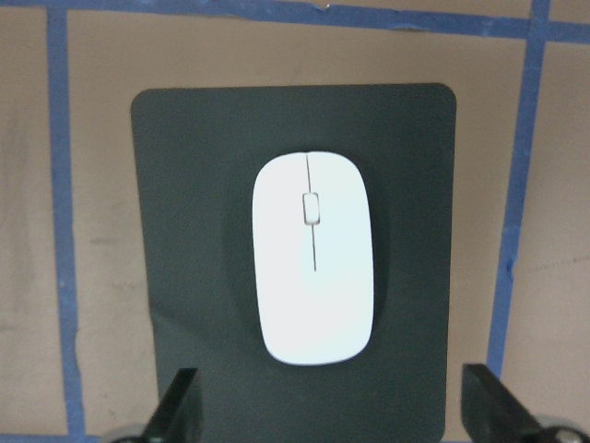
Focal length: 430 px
**Question:** Before I pick it up, is the mouse wider than 10 cm?
**Answer:** no

**Question:** Looking at this photo, what's the depth of the mouse in cm? Number only.
**Answer:** 20.5

**Question:** Please tell me how long the mouse is. Answer in cm. Number only.
**Answer:** 10.9

